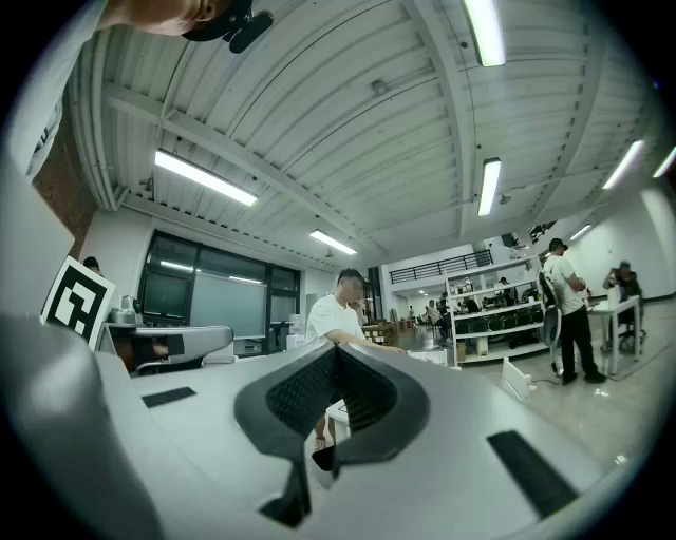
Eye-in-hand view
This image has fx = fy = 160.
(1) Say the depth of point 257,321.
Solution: Roughly 3.27 metres.
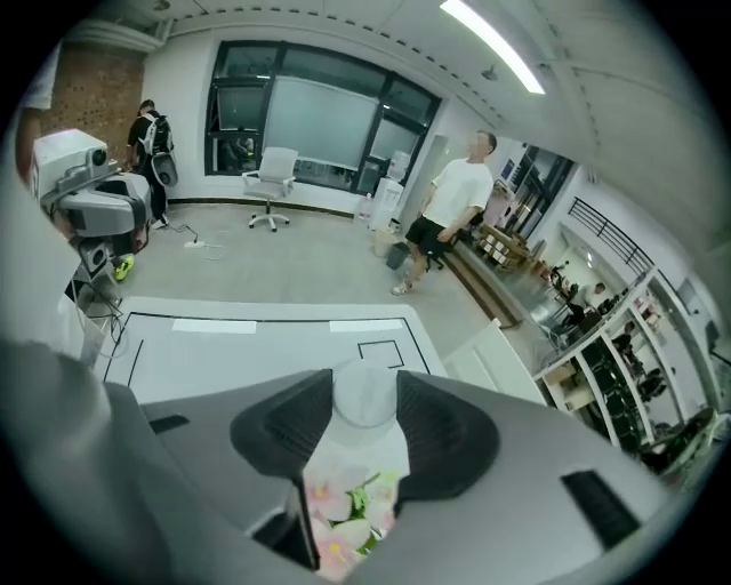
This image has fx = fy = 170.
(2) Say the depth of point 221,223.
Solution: Roughly 1.72 metres.
